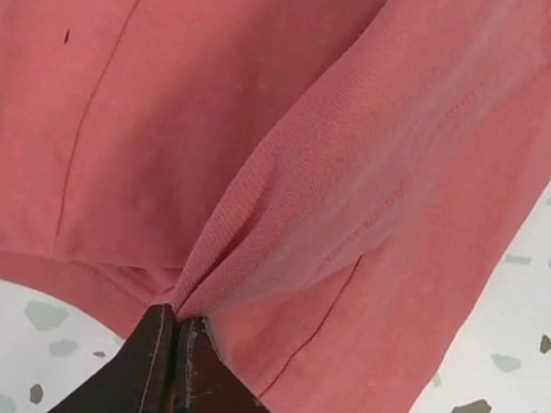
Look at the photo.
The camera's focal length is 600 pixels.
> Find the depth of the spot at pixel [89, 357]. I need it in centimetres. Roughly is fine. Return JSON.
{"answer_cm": 26}
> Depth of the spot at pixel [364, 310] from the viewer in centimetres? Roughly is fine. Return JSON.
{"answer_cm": 24}
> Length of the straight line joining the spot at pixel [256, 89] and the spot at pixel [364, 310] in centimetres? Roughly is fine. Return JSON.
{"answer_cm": 10}
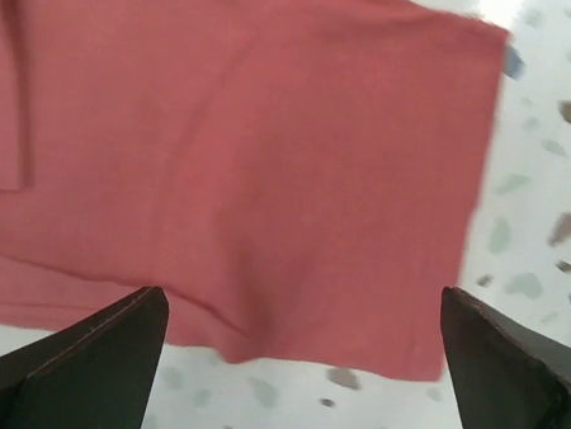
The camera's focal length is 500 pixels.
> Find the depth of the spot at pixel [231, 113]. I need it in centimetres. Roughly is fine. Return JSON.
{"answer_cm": 25}
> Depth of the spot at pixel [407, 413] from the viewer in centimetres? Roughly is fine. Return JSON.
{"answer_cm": 28}
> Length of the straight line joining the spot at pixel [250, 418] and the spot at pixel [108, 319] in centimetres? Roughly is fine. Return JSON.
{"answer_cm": 19}
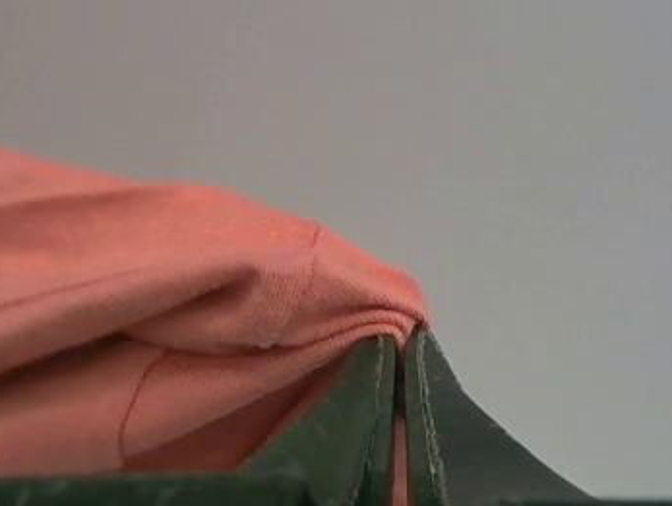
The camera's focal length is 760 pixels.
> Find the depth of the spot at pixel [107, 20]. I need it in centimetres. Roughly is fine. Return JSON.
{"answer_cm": 29}
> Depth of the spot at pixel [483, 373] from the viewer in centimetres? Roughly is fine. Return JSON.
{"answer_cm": 39}
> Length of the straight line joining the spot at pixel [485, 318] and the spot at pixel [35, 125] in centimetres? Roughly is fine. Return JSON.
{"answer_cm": 22}
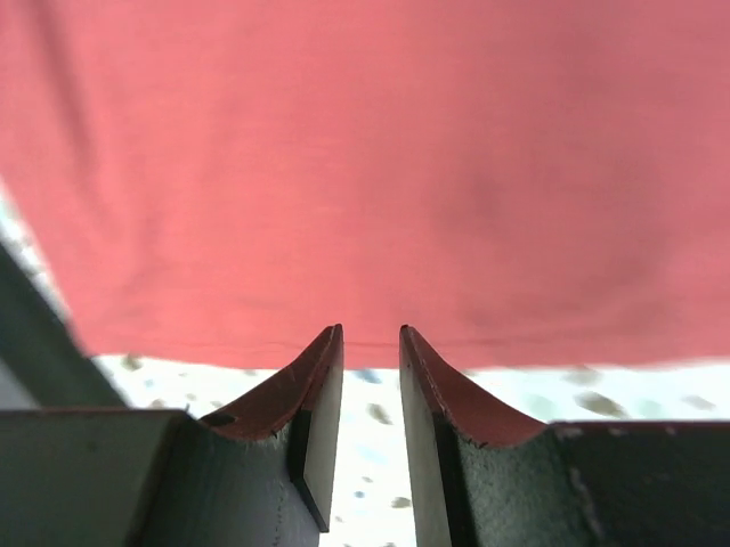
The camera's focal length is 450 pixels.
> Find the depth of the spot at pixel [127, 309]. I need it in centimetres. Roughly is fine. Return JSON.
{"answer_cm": 30}
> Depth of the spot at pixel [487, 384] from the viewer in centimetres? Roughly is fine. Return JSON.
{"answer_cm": 23}
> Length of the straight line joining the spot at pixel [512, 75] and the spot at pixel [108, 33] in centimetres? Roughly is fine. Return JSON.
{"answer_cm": 18}
